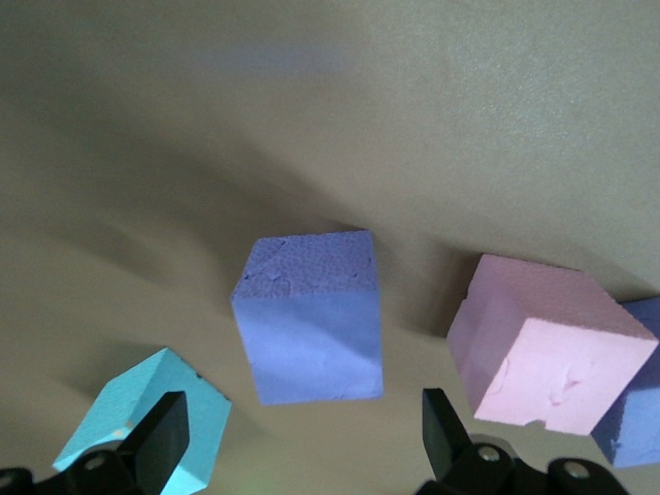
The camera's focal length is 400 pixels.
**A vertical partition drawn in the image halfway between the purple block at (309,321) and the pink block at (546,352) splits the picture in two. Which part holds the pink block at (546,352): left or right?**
right

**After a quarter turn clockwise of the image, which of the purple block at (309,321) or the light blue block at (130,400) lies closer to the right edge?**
the purple block

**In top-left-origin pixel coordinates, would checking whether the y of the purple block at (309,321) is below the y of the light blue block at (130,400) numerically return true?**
yes

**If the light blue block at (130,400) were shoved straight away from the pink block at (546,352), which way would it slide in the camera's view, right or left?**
left

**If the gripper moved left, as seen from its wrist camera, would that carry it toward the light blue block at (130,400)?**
yes

